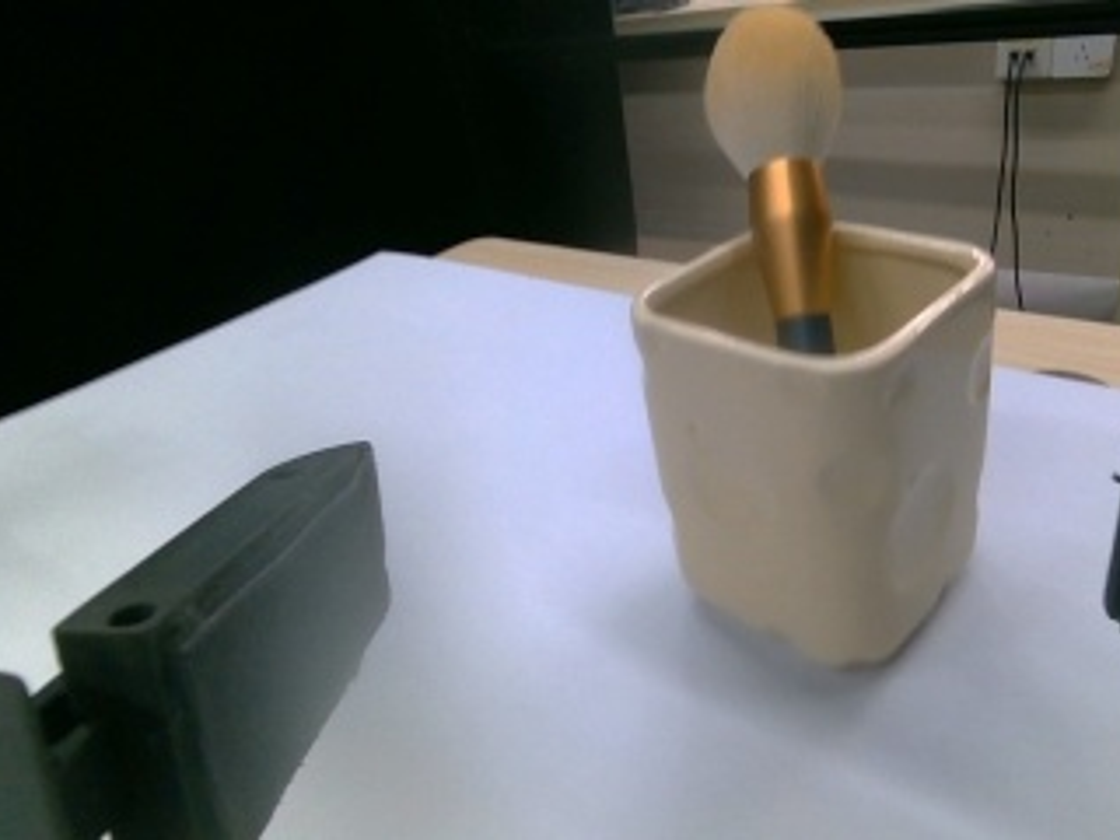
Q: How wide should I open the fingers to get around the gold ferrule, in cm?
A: 2.3 cm
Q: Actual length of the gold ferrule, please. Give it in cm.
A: 4.6 cm
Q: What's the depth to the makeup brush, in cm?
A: 21.6 cm
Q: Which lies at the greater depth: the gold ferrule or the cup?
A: the gold ferrule
